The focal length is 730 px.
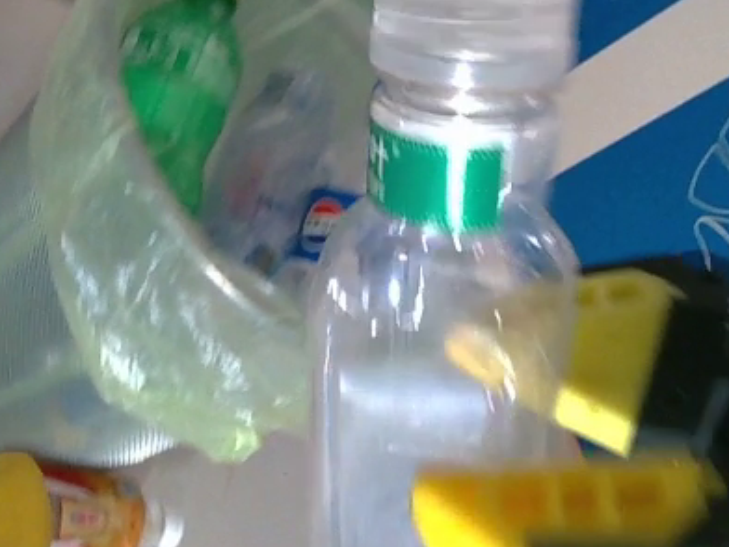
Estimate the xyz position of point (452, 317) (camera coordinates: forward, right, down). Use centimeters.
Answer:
(15.9, 1.9, 0.9)

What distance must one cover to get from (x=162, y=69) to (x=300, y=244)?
110 mm

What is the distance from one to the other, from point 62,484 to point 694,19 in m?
0.76

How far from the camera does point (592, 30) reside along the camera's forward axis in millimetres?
857

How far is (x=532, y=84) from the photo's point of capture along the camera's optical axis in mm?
139

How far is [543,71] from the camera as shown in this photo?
13.9 centimetres

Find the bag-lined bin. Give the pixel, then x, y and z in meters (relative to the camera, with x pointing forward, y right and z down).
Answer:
(145,278), at (0.282, -0.083, 0.001)

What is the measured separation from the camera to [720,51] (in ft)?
2.51

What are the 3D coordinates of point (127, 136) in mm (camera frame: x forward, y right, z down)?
(282, -92, -53)

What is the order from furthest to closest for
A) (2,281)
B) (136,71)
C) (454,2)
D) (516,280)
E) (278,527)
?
(278,527) > (2,281) > (136,71) > (516,280) > (454,2)

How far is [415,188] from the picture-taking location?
14.8 centimetres

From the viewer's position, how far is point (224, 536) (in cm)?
58.1

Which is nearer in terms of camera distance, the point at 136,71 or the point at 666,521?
the point at 666,521

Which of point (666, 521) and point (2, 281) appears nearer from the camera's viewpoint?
point (666, 521)

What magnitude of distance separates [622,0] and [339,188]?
0.61 metres

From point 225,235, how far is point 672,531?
10.43 inches

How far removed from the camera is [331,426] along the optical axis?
0.18 meters

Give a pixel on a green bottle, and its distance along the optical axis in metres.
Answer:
(183, 90), 0.344 metres

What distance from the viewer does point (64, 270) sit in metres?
0.30
